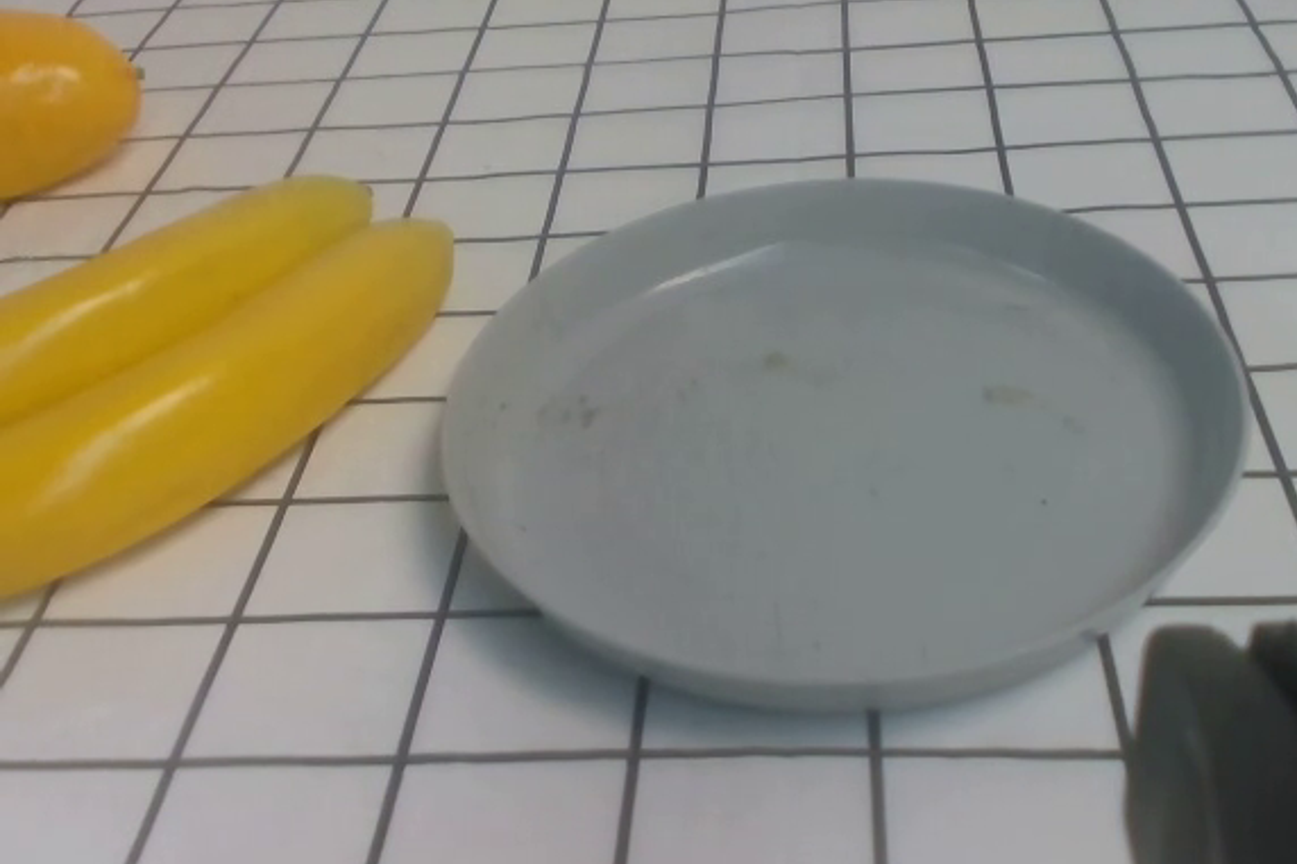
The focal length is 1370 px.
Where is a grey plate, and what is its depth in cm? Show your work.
Pixel: (824, 443)
Endpoints: (443, 445), (1243, 445)
Apparent span = 1243 - 443 = 800 px
Physical span ≈ 18.8 cm
Distance = focal length × physical span / apparent span = 1370 × 18.8 / 800 = 32.2 cm
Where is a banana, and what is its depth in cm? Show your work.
Pixel: (107, 466)
Endpoints: (184, 341), (256, 470)
Apparent span = √((256 - 184)² + (470 - 341)²) = 148 px
Physical span ≈ 3.8 cm
Distance = focal length × physical span / apparent span = 1370 × 3.8 / 148 = 35.2 cm
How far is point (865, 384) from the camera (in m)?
0.37
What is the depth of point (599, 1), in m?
0.57
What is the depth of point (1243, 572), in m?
0.31
